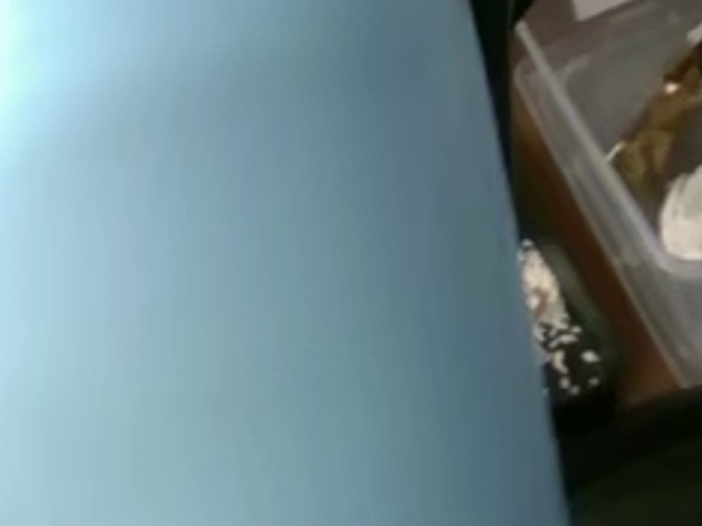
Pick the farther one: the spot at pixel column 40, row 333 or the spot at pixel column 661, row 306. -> spot at pixel column 661, row 306
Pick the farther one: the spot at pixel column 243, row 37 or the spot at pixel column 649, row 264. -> spot at pixel column 649, row 264
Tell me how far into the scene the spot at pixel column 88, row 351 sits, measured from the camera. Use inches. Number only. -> 3.3
